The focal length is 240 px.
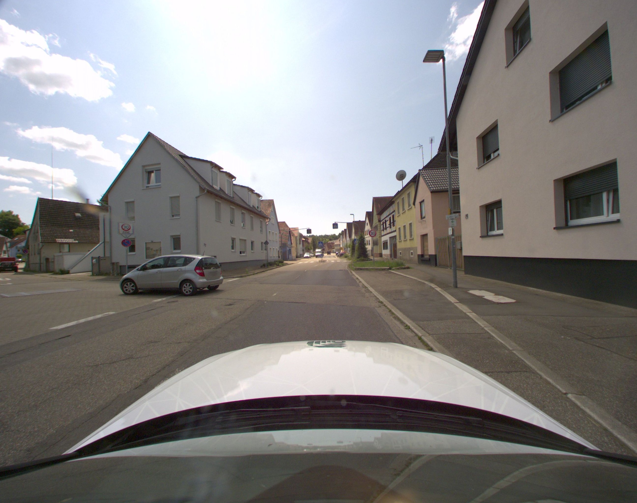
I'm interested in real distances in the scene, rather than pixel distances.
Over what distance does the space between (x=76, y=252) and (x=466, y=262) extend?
4387 centimetres

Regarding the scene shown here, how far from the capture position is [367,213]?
184ft

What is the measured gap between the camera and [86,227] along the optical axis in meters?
33.2

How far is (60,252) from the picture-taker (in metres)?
30.2

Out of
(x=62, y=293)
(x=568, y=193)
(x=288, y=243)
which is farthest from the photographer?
(x=288, y=243)

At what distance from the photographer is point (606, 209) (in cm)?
532

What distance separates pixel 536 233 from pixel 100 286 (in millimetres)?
19361

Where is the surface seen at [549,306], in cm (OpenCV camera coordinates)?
(487, 120, 511)

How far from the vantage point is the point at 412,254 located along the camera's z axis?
2273 cm

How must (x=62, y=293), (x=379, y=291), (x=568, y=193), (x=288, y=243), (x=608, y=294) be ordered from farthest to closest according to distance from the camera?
(x=288, y=243), (x=62, y=293), (x=379, y=291), (x=568, y=193), (x=608, y=294)

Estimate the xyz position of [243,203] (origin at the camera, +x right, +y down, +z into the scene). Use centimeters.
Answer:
(-872, -508, 2612)

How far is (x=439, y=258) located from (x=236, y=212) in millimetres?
19163

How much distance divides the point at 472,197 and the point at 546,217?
13.1 ft

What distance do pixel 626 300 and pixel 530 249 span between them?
103 inches

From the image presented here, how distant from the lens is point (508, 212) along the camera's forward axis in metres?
8.06

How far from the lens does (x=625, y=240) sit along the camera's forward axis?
4707mm

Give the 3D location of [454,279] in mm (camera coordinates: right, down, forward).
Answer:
(5375, 1191, 9780)

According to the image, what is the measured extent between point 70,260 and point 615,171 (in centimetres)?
3834

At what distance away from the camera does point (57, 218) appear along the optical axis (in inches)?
1233

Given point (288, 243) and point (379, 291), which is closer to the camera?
point (379, 291)

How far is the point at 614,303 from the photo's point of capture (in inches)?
194

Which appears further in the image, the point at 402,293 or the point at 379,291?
the point at 379,291

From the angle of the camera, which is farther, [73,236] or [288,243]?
[288,243]
